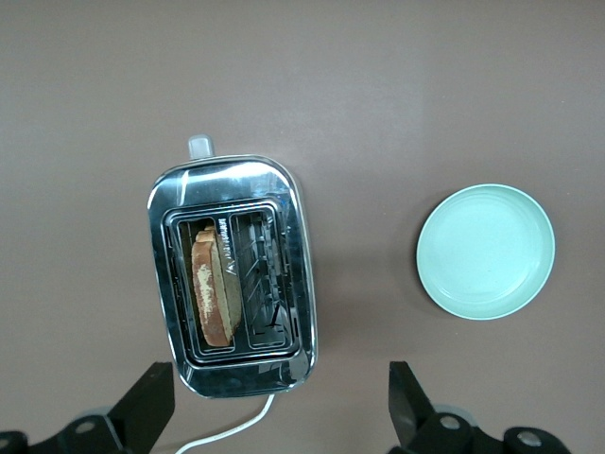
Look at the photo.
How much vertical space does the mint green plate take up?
0.7 inches
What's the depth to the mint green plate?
21.1 inches
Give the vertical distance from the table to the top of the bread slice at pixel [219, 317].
9.1 inches
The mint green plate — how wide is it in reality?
7.7 inches
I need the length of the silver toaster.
9.6 inches
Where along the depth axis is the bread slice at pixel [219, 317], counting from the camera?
12.7 inches
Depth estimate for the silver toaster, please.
14.0 inches
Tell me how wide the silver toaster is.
6.0 inches
